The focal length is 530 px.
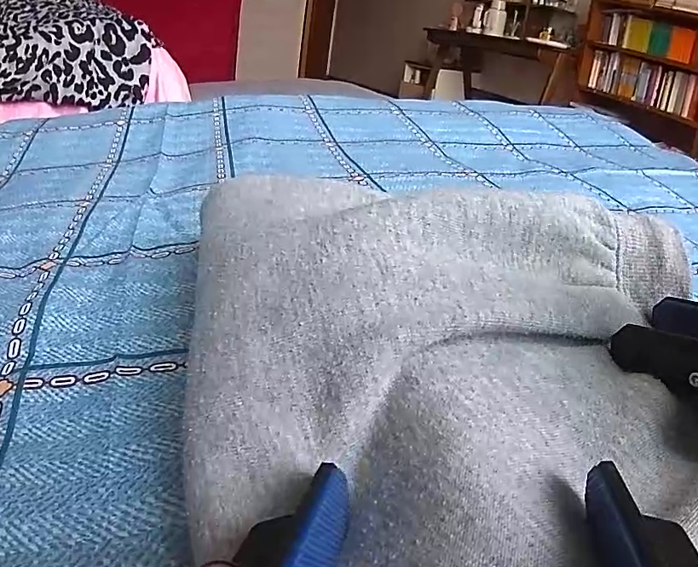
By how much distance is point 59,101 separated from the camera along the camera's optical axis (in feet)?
2.92

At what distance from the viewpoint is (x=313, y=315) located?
0.16 m

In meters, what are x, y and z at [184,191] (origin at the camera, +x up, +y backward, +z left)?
(0.081, -0.440, 0.145)

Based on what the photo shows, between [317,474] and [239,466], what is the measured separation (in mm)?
24

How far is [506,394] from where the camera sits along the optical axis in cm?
14.1

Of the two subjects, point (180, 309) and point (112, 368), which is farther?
point (180, 309)

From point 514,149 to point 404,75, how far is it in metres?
3.50

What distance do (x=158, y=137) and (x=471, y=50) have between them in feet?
11.24

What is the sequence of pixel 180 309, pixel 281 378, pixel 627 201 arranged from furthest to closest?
pixel 627 201
pixel 180 309
pixel 281 378

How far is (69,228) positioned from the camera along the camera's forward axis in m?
0.36

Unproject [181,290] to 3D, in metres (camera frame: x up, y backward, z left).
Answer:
(-0.002, -0.283, 0.093)

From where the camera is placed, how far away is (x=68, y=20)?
0.90 metres

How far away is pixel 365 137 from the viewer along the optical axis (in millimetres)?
642

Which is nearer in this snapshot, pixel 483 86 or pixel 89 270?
pixel 89 270

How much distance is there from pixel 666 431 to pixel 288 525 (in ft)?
0.37

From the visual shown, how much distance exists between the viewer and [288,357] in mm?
150

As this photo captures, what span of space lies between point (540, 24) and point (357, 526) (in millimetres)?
3421

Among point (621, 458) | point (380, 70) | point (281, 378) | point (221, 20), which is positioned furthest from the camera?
point (380, 70)

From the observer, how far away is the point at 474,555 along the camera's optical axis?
96 millimetres

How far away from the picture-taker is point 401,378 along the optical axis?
146 millimetres

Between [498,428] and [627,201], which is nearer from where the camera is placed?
[498,428]

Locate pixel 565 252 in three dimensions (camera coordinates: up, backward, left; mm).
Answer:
(13, -197, -85)

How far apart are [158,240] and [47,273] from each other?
82mm
